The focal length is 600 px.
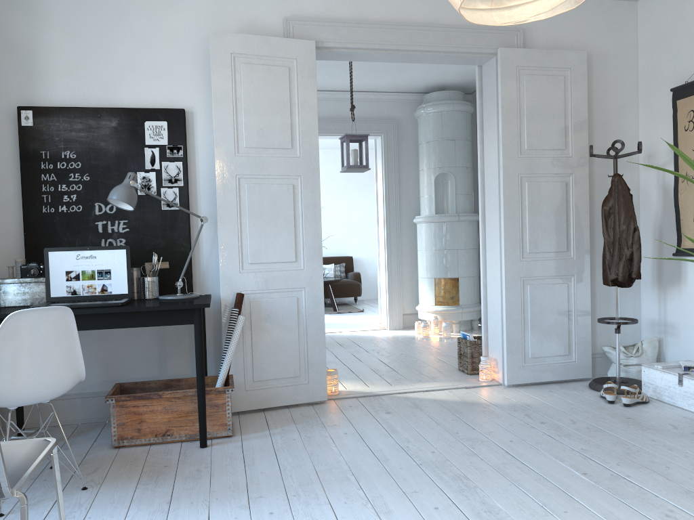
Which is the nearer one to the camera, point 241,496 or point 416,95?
point 241,496

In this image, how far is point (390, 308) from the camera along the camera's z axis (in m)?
7.19

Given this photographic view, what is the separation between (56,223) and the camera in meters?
3.57

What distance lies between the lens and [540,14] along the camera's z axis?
1.54m

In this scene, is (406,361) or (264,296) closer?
(264,296)

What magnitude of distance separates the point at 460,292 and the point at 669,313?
273 centimetres

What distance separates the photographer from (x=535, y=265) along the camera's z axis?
4207mm

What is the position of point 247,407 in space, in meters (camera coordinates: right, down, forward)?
(-0.62, 0.86, 3.75)

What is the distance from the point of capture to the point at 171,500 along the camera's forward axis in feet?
8.16

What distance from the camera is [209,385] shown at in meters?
3.55

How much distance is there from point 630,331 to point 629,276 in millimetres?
733

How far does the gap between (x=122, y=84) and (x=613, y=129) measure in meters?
3.40

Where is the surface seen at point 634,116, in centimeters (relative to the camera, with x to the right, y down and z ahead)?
(212, -114, 443)

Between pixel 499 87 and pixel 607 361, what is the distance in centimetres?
215

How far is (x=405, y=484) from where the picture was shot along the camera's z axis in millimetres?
2575

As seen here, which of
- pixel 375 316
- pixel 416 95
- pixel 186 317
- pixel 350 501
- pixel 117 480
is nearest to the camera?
pixel 350 501

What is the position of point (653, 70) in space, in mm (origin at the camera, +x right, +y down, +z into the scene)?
(2176, -1427, 4264)

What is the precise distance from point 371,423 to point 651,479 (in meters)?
1.48

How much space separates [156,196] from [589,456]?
263cm

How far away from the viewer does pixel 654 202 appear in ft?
14.1

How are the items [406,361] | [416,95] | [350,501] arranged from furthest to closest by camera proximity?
1. [416,95]
2. [406,361]
3. [350,501]

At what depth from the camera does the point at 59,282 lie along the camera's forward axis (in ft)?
10.8

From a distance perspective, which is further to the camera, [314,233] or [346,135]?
[346,135]
